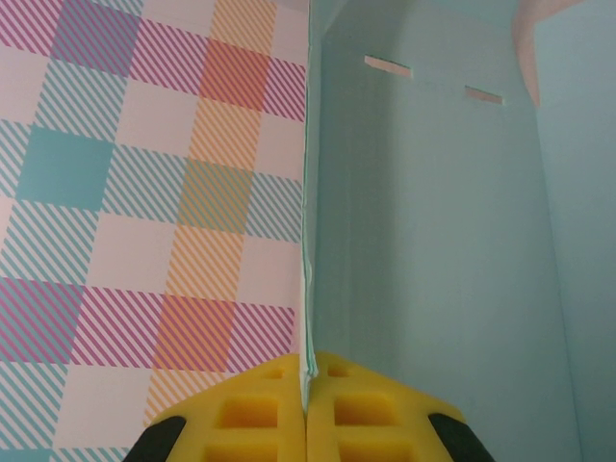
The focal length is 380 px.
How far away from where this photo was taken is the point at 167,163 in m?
0.480

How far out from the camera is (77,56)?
462mm

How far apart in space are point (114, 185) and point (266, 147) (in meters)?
0.200

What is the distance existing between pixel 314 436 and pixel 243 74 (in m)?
0.537

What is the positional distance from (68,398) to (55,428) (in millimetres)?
32

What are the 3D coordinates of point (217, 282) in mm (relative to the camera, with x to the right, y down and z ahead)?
(-109, 64, 481)

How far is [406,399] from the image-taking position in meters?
0.068

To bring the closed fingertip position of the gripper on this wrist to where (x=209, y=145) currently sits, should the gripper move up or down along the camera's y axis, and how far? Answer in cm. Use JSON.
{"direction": "up", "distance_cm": 14.9}

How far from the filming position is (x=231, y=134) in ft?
1.676

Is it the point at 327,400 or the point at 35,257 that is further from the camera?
the point at 35,257

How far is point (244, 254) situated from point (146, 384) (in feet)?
0.632

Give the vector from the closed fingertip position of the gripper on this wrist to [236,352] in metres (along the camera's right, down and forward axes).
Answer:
(-0.085, 0.117, 0.384)

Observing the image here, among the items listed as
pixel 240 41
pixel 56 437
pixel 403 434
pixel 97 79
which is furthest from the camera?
pixel 240 41

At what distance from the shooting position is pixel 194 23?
0.515 metres

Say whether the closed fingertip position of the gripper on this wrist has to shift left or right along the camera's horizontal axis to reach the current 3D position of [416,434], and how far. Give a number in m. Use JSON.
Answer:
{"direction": "right", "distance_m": 0.017}

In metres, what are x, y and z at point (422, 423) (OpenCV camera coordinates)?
(0.019, 0.031, 0.061)

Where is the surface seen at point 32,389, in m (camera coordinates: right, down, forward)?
(-0.294, 0.171, 0.407)

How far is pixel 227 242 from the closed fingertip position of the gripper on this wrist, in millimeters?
411

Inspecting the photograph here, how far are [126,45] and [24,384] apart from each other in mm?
419

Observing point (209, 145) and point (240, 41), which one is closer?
point (209, 145)

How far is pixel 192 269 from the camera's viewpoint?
1.555 feet

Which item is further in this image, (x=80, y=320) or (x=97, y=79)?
(x=97, y=79)

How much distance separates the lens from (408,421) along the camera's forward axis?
6.2 centimetres

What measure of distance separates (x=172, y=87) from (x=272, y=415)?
507mm

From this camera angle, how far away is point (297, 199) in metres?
0.526

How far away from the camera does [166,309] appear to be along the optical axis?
0.459 meters

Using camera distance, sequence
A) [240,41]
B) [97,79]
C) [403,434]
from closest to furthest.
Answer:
[403,434] < [97,79] < [240,41]
